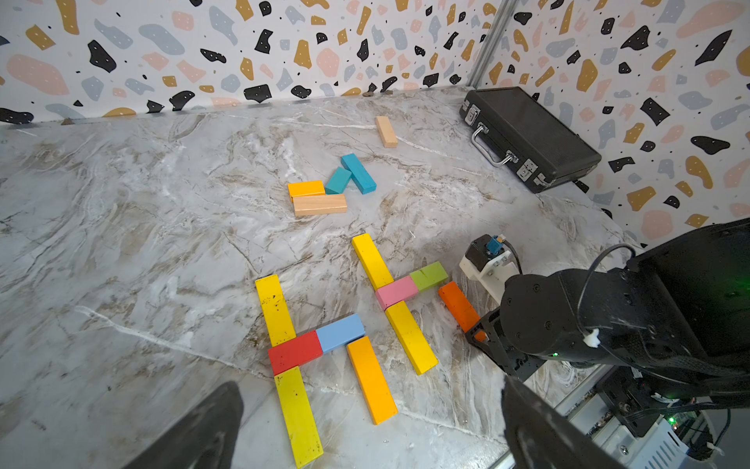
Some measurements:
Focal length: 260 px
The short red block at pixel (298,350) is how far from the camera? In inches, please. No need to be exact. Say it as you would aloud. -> thirteen inches
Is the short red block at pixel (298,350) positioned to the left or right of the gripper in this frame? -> left
